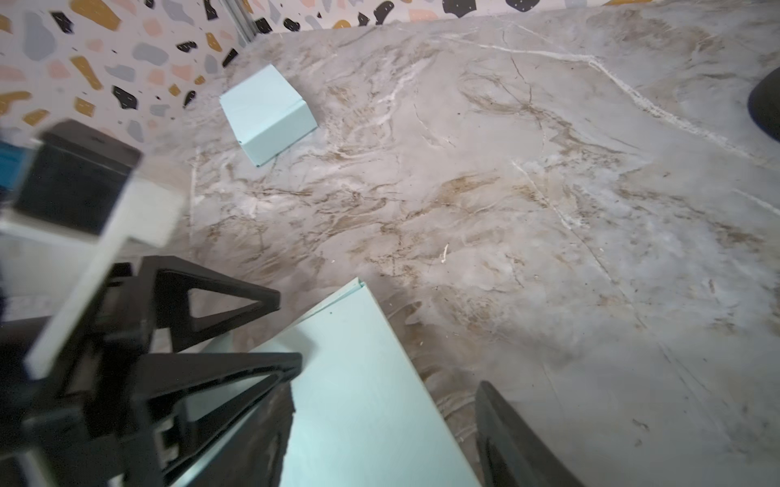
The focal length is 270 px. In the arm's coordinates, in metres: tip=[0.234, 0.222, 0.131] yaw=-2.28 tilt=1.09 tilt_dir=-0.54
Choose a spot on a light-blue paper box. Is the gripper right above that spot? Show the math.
Light-blue paper box: pixel (269, 115)
Spot straight below the gripper: (420, 412)
Gap right in the picture ~ -0.178 m
Gap up in the picture ~ 0.329 m
Picture right, in the arm's axes = (cos(yaw), sin(yaw)) = (cos(-2.28), sin(-2.28)) = (-0.651, -0.759)
Picture up, in the arm's axes = (-sin(yaw), cos(yaw)) = (0.759, -0.651)
Move = gap right * picture right + gap up * picture up = -0.178 * (-0.651, -0.759) + 0.329 * (0.759, -0.651) = (0.366, -0.079) m
New position = tip + move = (0.234, 0.222) + (0.366, -0.079) = (0.600, 0.143) m
Length of the move = sqrt(0.366**2 + (-0.079)**2) = 0.374 m
Lined up (within 0.02 m)? 0.374 >= 0.02, so no
